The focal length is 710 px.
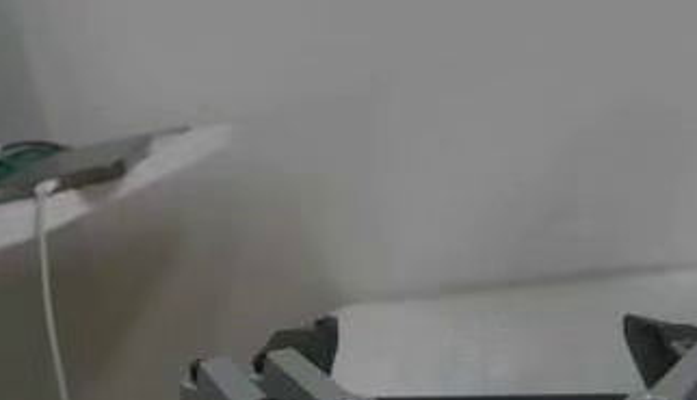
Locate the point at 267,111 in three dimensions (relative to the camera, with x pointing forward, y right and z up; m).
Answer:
(0.755, -0.082, 0.093)

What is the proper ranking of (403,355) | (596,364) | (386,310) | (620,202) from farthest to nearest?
(386,310) → (620,202) → (403,355) → (596,364)

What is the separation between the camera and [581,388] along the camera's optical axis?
1.659 feet

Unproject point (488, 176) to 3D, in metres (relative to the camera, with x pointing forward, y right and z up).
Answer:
(0.703, 0.141, 0.024)

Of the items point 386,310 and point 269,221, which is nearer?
point 386,310

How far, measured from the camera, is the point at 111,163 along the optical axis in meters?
0.457

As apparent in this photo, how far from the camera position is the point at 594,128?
25.95 inches

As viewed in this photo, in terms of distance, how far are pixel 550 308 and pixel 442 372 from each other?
0.453 ft

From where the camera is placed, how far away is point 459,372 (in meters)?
0.569

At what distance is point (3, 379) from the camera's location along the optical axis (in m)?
0.939

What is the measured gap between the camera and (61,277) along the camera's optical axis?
0.881 m

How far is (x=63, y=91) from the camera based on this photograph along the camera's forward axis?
0.819m

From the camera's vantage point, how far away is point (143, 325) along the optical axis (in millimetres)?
866

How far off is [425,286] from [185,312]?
282mm

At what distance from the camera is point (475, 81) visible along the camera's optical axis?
681mm

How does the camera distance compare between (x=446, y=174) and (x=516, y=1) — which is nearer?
(x=516, y=1)

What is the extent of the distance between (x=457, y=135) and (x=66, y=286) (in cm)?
49.8

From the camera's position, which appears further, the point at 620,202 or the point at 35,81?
the point at 35,81

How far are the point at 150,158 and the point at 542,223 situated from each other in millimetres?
377

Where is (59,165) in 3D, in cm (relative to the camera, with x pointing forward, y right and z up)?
(50.1, -18.9, 2.4)

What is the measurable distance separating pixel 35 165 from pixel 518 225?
431 millimetres

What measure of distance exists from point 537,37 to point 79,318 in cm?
61.6

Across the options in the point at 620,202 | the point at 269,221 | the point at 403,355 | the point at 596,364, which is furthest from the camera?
the point at 269,221
